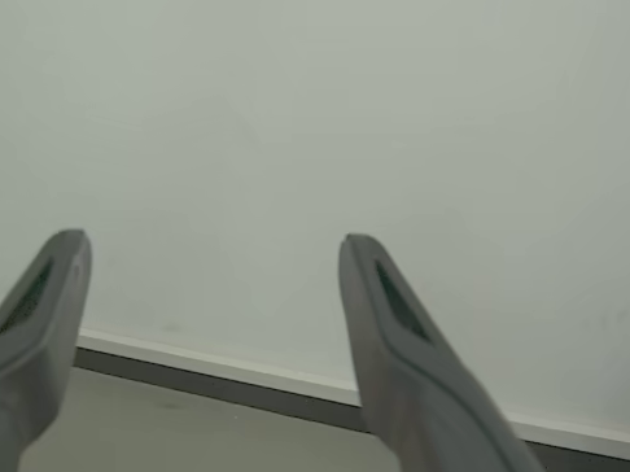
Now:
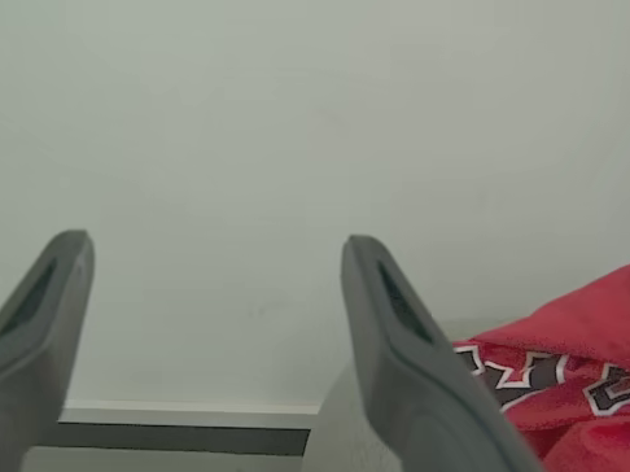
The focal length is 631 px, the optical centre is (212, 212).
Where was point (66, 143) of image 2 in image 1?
[399, 111]
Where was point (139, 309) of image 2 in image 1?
[463, 294]
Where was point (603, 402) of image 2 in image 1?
out of view
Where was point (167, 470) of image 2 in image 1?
out of view
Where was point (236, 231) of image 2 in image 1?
[594, 214]
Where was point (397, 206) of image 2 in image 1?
out of view
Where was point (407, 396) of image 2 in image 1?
on the gripper
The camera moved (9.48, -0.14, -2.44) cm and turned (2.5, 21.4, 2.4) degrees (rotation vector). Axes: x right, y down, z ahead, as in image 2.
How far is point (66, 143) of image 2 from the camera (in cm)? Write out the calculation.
In image 1: (399, 111)
Lens distortion: small
Corrected for the turn = (399, 111) rotated by (-2.5, -21.4, -2.4) degrees = (154, 140)
Parallax in x = 154 - 66 = 88 px
Pixels from centre = 154 - 212 = -58 px
Depth = (focal length * move right - pixels from centre * move ahead) / parallax = (631 * 9.48 - (-58) * (-2.44)) / 88 = (5981.88 - 141.52) / 88 = 5840.36 / 88 = 66.4 cm
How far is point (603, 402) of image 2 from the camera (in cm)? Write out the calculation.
In image 1: out of view, so can't triangulate
Depth ~ 27.4 cm
